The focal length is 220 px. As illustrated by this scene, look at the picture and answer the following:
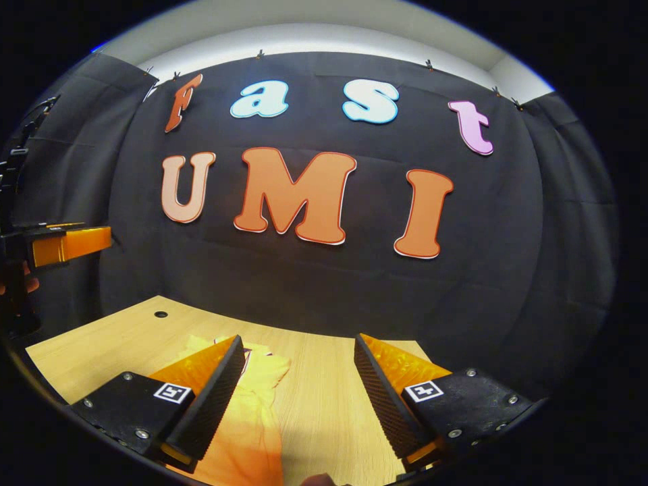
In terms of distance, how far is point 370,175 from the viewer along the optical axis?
63.8cm

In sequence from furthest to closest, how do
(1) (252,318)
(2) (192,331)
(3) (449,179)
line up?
1. (1) (252,318)
2. (3) (449,179)
3. (2) (192,331)

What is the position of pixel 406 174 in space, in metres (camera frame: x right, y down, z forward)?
(0.267, -0.246, 0.629)

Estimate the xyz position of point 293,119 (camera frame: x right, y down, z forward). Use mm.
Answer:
(-89, -480, 623)

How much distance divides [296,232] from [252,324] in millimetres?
404

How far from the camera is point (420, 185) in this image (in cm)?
63.0

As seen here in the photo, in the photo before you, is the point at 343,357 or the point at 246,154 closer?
the point at 343,357

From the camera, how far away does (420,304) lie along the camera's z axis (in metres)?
0.686

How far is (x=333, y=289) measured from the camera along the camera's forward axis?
2.287 ft

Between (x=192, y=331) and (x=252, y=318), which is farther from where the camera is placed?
(x=252, y=318)

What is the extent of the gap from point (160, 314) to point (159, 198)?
54.2cm

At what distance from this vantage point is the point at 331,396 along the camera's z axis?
37.1 cm

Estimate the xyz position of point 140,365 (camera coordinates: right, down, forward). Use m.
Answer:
(-0.415, 0.328, 0.283)

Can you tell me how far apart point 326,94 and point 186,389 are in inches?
34.29

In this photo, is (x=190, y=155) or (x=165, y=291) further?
(x=165, y=291)

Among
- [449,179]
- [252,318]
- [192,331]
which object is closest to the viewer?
[192,331]

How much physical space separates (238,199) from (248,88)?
53.8 cm

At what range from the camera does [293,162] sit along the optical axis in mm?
645

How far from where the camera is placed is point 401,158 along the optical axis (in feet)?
2.044

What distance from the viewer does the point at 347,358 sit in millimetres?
556

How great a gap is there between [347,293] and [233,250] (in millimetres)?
423

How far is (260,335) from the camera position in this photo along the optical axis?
2.037 feet

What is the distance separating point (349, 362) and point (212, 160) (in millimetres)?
876
